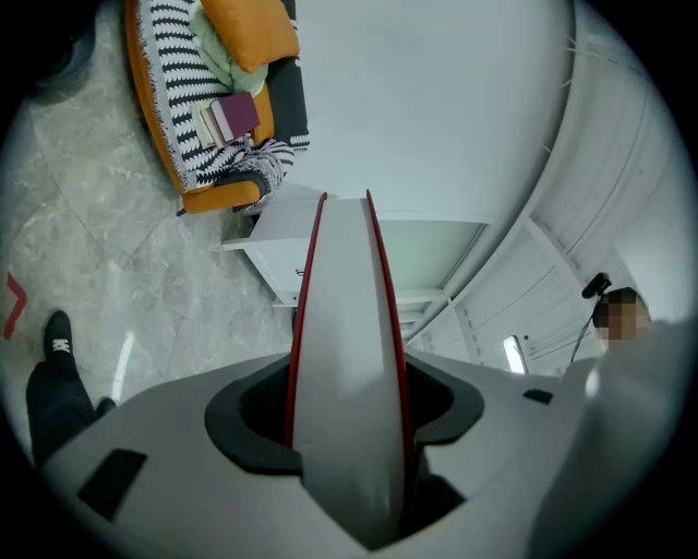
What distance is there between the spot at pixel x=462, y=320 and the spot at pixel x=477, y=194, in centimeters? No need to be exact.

Roughly 206 cm.

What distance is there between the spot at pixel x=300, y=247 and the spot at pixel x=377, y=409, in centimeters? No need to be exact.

Roughly 104 cm.

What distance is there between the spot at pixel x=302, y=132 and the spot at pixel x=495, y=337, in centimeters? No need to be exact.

Roughly 305 cm.

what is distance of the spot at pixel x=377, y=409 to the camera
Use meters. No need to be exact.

Depth: 0.07 m.

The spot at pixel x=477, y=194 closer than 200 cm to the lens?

yep

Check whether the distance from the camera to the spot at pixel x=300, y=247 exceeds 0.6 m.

yep

